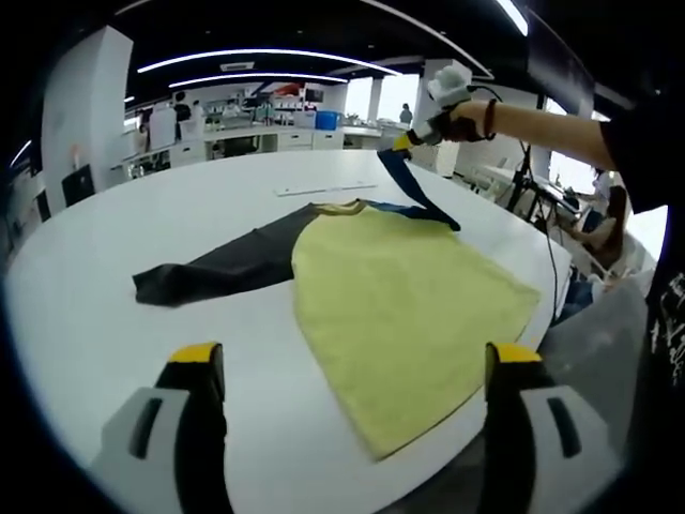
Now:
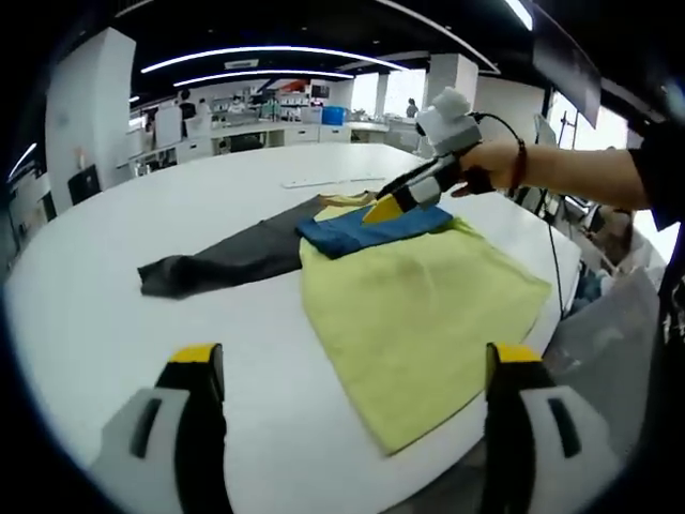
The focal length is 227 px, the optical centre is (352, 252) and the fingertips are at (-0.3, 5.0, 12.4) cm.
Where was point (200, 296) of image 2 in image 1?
[195, 304]
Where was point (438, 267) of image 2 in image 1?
[427, 276]
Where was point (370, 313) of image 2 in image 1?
[361, 321]
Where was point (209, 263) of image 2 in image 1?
[203, 272]
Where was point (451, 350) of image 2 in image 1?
[439, 357]
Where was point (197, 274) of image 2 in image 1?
[191, 283]
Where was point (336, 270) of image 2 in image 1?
[328, 279]
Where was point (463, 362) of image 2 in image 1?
[452, 369]
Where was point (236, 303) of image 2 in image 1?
[230, 312]
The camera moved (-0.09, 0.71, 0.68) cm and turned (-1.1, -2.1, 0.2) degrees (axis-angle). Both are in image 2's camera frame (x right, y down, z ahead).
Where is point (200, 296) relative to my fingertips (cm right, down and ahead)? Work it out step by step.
In image 1: (195, 304)
Lens distortion: too large to triangulate
Estimated depth ≈ 22.9 cm
Right of the camera ≈ -18.6 cm
Down from the camera ≈ 5.3 cm
Offset = (right, down, depth) − fingertips = (-18.6, 5.3, 22.9) − (-0.3, 5.0, 12.4) = (-18.3, 0.3, 10.5) cm
Between the fingers? no
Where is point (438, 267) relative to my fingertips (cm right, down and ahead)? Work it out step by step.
In image 1: (427, 276)
Lens distortion: small
Without the rotation = (427, 276) rotated by (1.1, 2.1, -0.2) degrees = (436, 272)
Disparity in y = 272 − 267 = 5 px, too small to triangulate
Estimated depth ≈ 31.6 cm
Right of the camera ≈ 12.6 cm
Down from the camera ≈ 2.1 cm
Offset = (right, down, depth) − fingertips = (12.6, 2.1, 31.6) − (-0.3, 5.0, 12.4) = (12.9, -2.9, 19.2) cm
Between the fingers? no
